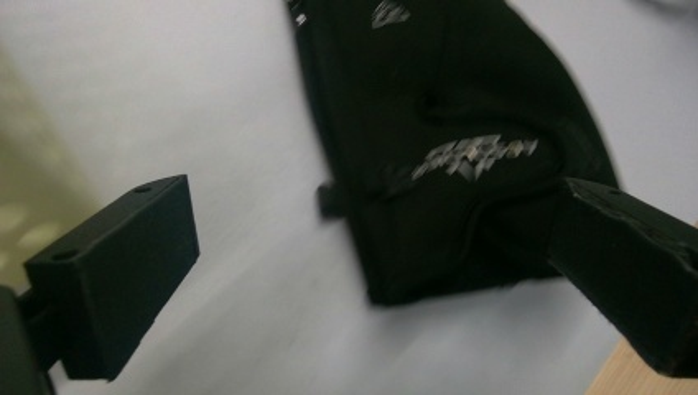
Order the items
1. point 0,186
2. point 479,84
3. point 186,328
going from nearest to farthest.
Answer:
point 0,186 → point 186,328 → point 479,84

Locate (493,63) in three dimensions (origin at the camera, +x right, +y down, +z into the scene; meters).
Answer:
(0.076, -0.071, 0.189)

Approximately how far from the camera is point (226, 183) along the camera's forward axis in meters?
0.149

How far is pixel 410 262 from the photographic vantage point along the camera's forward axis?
0.449 feet

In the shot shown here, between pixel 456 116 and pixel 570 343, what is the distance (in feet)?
0.365

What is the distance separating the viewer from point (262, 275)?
0.135 metres

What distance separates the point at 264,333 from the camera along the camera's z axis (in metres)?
0.127

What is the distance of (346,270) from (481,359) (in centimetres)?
6.1

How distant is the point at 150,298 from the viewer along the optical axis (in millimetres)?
67

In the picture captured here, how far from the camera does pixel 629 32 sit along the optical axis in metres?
0.236

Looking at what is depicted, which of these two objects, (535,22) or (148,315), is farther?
(535,22)

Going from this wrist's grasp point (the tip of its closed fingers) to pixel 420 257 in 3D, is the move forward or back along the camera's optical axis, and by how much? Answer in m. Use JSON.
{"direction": "forward", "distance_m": 0.027}

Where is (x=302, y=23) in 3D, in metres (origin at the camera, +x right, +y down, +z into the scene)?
(-0.025, -0.093, 0.190)

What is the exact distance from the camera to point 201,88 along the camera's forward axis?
0.167m

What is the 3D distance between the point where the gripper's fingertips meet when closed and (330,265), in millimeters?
42

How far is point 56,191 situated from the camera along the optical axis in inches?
4.01

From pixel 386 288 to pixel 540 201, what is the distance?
82mm

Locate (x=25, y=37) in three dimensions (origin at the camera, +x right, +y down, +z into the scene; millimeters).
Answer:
(-149, -74, 164)

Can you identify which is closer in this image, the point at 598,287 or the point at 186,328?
the point at 598,287

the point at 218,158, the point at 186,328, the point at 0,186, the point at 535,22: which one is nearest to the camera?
the point at 0,186

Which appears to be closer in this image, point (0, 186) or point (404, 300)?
point (0, 186)

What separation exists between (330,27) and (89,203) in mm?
140

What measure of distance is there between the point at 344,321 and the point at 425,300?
32 millimetres

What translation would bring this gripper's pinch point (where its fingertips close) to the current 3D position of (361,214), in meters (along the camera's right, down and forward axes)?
(-0.005, 0.005, 0.035)

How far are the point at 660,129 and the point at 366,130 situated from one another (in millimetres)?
174

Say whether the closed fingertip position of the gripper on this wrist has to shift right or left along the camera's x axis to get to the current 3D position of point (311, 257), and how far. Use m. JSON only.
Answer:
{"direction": "left", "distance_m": 0.025}

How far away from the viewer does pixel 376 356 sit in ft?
0.423
